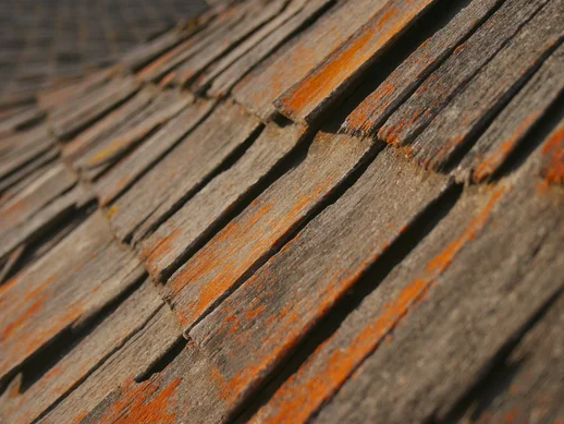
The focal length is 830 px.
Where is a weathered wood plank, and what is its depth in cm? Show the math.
Pixel: (311, 274)
Endpoints: (216, 370), (418, 169)
Apparent size = √((418 − 216)² + (370 − 169)²) = 285 px
True size ≈ 15.0 cm
Depth = focal length × true size / apparent size = 830 × 15.0 / 285 = 43.7 cm
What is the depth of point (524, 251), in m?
0.37
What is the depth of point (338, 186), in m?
0.47
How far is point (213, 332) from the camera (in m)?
0.45
